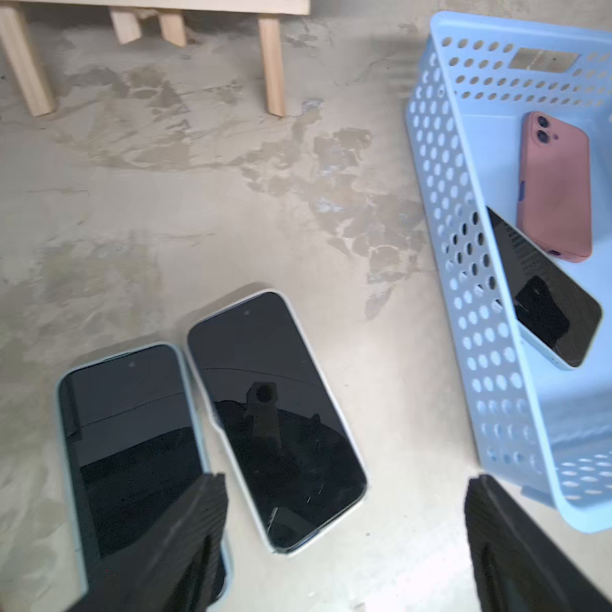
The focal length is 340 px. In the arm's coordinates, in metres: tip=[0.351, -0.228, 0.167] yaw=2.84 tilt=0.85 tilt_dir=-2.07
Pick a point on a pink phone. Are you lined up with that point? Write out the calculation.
Pink phone: pixel (554, 192)
Spot straight below the gripper: (306, 459)
Offset right in the image ≈ 0.228 m
Offset up in the image ≈ 0.214 m
Image right, in the arm's axes = (cos(yaw), sin(yaw)) = (cos(2.84), sin(2.84)) = (-0.955, 0.297)
Image up, in the arm's axes = (-sin(yaw), cos(yaw)) = (-0.297, -0.955)
Move = offset right · image right + offset up · image up = 0.228 · (-0.955, 0.297) + 0.214 · (-0.297, -0.955) = (-0.281, -0.137) m
Target = tip + move = (0.351, -0.228) + (-0.281, -0.137) = (0.070, -0.365) m
Distance to move = √((-0.281)² + (-0.137)²) = 0.313 m
Lined up (within 0.02 m)? 0.313 ≥ 0.02, so no
